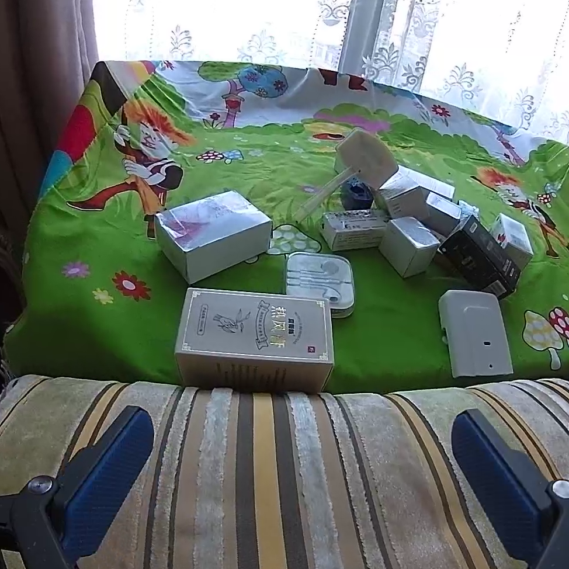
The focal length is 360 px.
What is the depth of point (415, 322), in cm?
30.8
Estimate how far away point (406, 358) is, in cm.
28.2
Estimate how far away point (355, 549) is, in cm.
11.8
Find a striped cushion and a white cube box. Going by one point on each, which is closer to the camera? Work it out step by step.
Striped cushion: at (312, 527), depth ~ 12.5 cm
White cube box: at (409, 247), depth ~ 32.3 cm
Depths: 12.5 < 32.3
Answer: striped cushion
